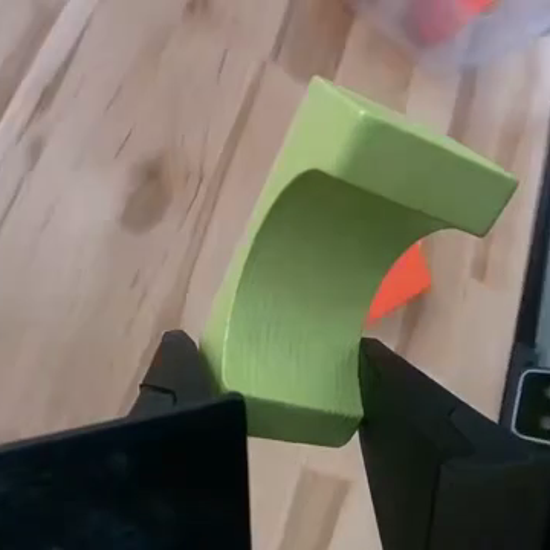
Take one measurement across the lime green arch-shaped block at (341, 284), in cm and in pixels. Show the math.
True size ≈ 6.1 cm
Edge pixels: (269, 438), (417, 126)
Apparent size = √((417 - 269)² + (438 - 126)²) = 345 px
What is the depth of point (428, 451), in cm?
6.7
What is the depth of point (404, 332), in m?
0.280
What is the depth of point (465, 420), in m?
0.073
